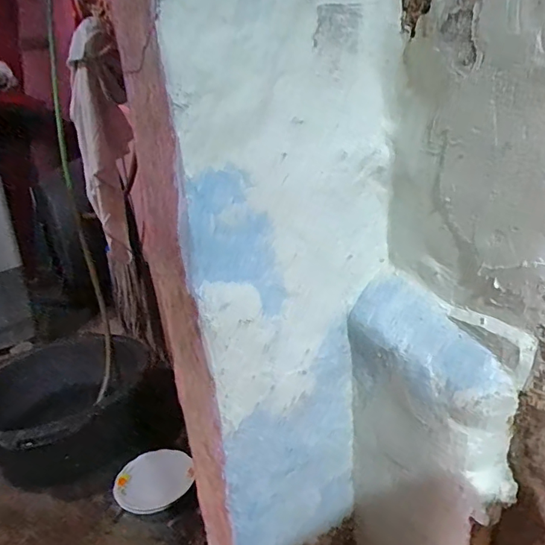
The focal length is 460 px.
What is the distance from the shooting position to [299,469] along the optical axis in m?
0.562

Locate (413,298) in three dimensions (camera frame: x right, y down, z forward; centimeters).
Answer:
(15.3, 2.8, 50.0)

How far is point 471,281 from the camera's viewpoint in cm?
44.2

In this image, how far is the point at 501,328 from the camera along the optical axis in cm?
42.5

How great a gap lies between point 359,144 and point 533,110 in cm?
16.4

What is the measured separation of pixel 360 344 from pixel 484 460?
167mm

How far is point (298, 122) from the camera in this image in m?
0.436

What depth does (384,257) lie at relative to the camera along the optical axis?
1.743 feet

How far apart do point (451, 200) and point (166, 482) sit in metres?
1.064

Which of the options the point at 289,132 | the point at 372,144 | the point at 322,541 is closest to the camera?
the point at 289,132

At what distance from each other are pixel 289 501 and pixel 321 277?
29.2 cm

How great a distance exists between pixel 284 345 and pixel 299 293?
58mm

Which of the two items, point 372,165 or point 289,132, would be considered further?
point 372,165

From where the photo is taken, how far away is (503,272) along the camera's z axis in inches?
15.98

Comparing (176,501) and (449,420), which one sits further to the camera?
(176,501)

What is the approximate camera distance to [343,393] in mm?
564

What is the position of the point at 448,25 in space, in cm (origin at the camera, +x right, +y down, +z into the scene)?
(14.8, -20.8, 39.1)

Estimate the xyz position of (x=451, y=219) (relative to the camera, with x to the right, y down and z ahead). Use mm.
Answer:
(172, -51, 444)

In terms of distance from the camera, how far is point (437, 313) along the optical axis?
1.569 ft

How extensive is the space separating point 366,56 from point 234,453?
438mm

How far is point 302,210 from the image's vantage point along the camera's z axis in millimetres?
466

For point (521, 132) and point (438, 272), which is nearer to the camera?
point (521, 132)

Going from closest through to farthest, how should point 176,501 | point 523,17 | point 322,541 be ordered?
point 523,17 → point 322,541 → point 176,501
